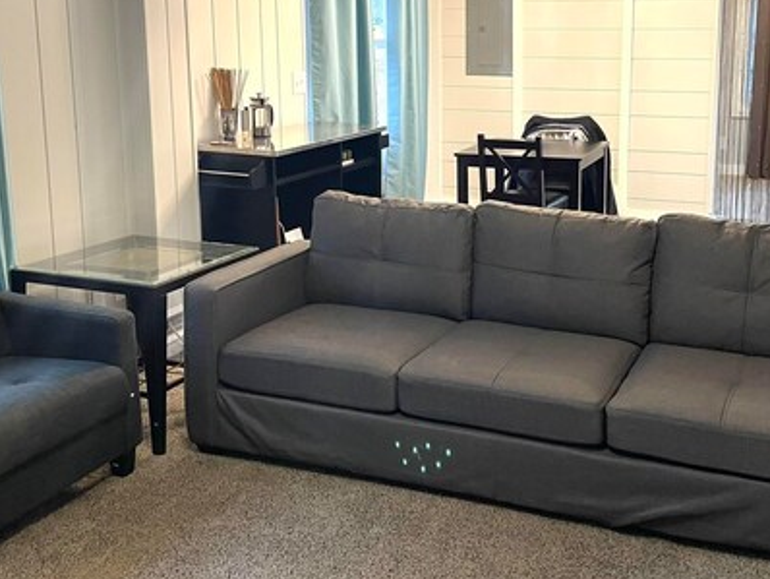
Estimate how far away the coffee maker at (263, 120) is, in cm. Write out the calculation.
Endpoints: (259, 92), (264, 141)
True span: about 25.2 cm
Apparent span = sqrt((264 - 259)^2 + (141 - 92)^2) = 49 px
Focal length: about 940 px
Depth = focal length * true span / apparent span = 940 * 25.2 / 49 = 483.4 cm
